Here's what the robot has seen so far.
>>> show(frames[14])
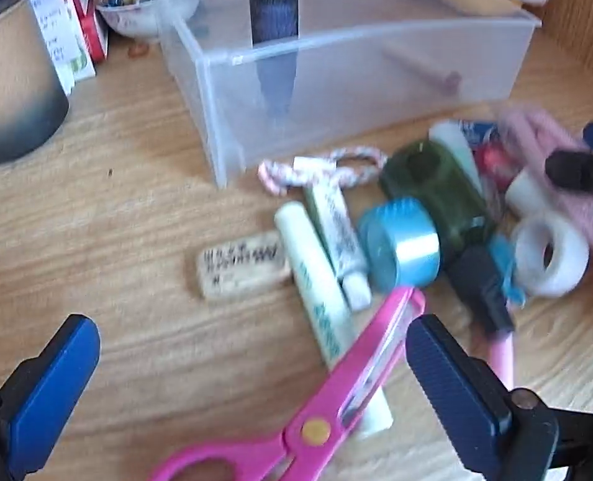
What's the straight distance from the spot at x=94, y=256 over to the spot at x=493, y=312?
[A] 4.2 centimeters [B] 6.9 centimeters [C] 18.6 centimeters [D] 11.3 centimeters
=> [C] 18.6 centimeters
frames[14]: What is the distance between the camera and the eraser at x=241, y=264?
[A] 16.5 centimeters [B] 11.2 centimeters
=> [A] 16.5 centimeters
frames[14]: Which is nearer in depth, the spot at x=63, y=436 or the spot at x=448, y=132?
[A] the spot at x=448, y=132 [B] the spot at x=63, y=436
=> [B] the spot at x=63, y=436
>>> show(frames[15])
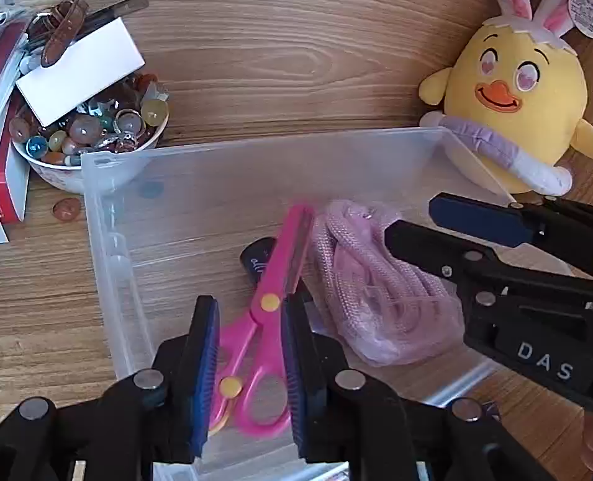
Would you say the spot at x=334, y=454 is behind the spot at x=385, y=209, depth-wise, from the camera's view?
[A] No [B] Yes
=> [A] No
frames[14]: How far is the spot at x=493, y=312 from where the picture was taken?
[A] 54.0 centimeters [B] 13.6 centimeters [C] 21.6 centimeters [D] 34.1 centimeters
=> [B] 13.6 centimeters
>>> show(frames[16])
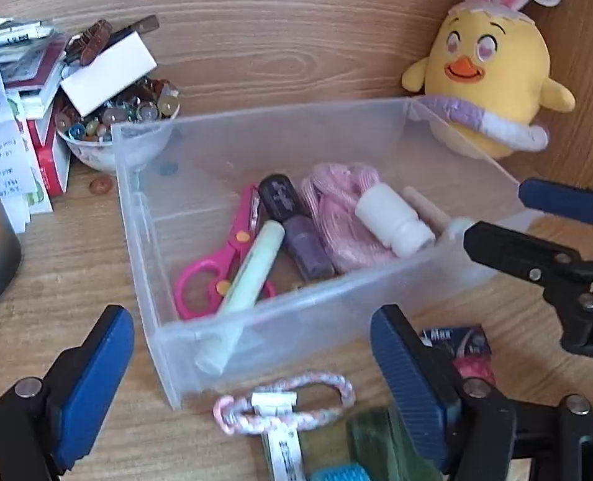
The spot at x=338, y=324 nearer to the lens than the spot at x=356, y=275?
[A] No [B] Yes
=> [A] No
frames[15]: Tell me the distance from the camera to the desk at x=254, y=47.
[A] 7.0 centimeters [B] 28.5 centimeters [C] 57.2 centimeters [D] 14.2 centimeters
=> [B] 28.5 centimeters
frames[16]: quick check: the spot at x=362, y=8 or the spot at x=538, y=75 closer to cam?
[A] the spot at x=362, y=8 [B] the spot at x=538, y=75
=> [B] the spot at x=538, y=75
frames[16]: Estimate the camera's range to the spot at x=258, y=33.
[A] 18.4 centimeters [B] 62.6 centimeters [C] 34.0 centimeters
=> [C] 34.0 centimeters
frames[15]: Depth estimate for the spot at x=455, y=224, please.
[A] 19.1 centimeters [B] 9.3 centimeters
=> [A] 19.1 centimeters
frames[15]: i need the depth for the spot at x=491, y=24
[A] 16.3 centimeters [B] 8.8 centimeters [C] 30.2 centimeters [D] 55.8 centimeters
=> [C] 30.2 centimeters
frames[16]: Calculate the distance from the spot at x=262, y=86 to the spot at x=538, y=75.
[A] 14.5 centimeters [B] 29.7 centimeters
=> [B] 29.7 centimeters
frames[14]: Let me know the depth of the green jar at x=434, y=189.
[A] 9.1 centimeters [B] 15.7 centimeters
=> [B] 15.7 centimeters
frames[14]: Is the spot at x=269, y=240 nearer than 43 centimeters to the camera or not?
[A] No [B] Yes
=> [B] Yes
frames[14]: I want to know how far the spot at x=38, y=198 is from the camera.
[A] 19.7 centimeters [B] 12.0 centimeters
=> [A] 19.7 centimeters
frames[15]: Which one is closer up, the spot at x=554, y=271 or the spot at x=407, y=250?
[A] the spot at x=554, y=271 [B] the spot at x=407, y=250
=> [B] the spot at x=407, y=250
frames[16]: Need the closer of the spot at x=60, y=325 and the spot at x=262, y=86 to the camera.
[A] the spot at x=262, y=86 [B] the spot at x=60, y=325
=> [B] the spot at x=60, y=325
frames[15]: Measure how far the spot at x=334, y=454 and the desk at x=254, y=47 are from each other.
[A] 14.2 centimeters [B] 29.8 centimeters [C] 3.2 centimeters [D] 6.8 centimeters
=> [B] 29.8 centimeters
